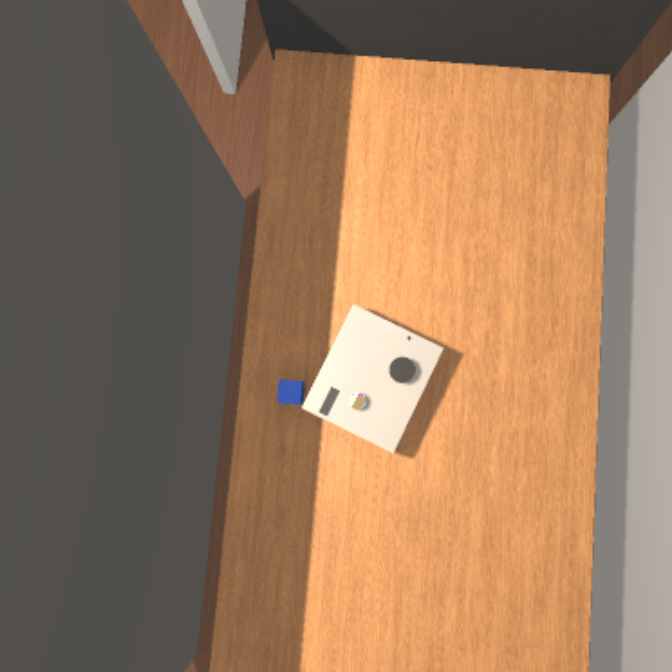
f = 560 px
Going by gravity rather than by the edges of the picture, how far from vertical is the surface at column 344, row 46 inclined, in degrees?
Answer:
2°
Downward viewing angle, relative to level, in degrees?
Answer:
82°
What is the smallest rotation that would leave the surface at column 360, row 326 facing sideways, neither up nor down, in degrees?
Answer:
90°
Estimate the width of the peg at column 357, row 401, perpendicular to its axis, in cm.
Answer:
3 centimetres
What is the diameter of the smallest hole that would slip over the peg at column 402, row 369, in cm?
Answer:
5 centimetres
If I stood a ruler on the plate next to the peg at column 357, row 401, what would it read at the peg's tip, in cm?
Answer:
1 centimetre
